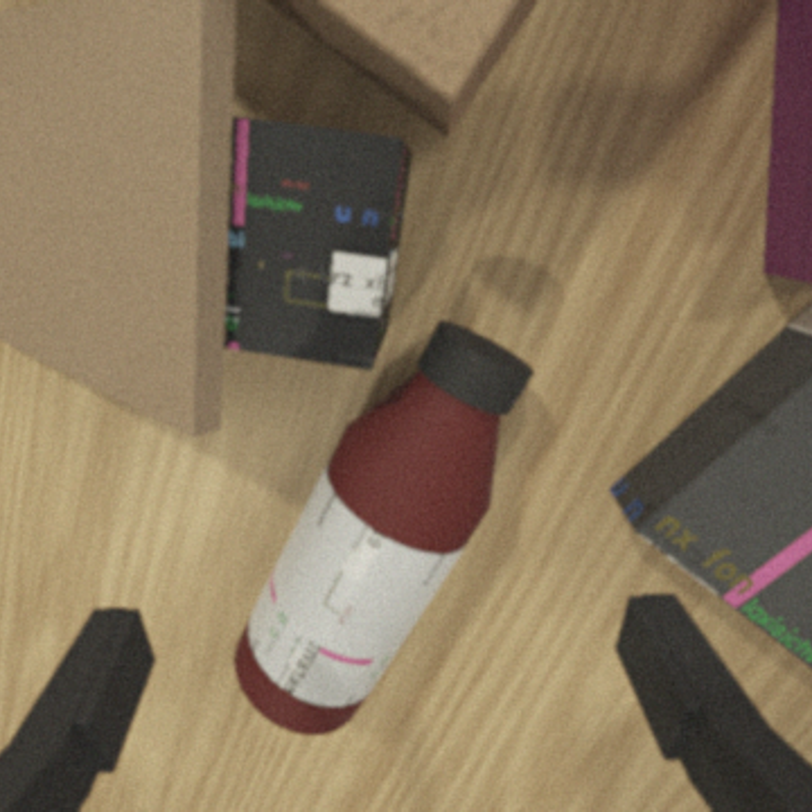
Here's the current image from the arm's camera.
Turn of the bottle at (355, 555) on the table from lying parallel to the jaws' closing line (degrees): 63
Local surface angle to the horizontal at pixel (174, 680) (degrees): 0
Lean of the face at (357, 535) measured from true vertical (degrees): 68
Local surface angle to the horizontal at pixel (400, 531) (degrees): 1
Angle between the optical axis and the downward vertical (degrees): 20
